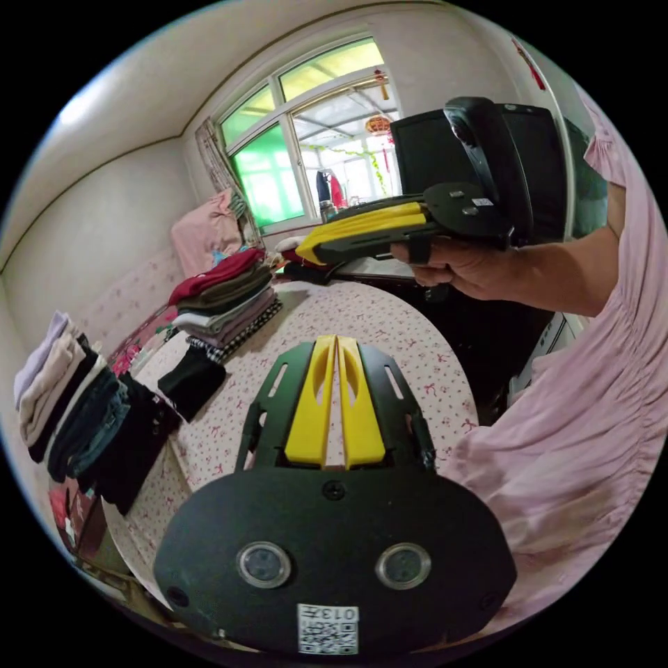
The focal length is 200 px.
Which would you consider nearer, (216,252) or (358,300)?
(358,300)

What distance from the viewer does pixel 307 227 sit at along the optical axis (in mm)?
1699

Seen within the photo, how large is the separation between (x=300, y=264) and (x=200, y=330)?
605 mm

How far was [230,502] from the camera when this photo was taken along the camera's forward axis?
0.130 feet

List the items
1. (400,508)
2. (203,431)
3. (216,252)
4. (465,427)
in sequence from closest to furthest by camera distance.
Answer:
1. (400,508)
2. (465,427)
3. (203,431)
4. (216,252)

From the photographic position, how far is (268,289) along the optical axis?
854 millimetres

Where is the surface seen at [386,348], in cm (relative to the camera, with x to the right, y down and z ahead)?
(15.0, 2.3, 56.8)

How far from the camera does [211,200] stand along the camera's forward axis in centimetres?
171.6

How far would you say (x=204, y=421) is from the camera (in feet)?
1.619

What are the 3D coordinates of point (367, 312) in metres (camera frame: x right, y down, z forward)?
(0.121, -0.104, 0.727)

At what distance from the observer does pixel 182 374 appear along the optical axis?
54.0 centimetres

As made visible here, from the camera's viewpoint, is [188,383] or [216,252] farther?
[216,252]

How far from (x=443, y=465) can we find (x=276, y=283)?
124.5cm

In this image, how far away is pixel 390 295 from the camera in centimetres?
78.3

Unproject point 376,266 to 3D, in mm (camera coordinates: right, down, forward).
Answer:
(207, -380, 954)

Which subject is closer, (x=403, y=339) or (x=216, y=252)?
(x=403, y=339)

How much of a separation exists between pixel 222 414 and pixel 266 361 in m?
0.227

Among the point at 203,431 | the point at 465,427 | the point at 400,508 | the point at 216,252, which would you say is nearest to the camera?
the point at 400,508

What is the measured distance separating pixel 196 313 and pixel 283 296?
471 millimetres

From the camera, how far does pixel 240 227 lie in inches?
77.14

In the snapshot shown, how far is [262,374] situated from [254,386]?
5.1 cm

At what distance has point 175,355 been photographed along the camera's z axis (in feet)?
2.746

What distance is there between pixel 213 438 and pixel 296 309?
611mm
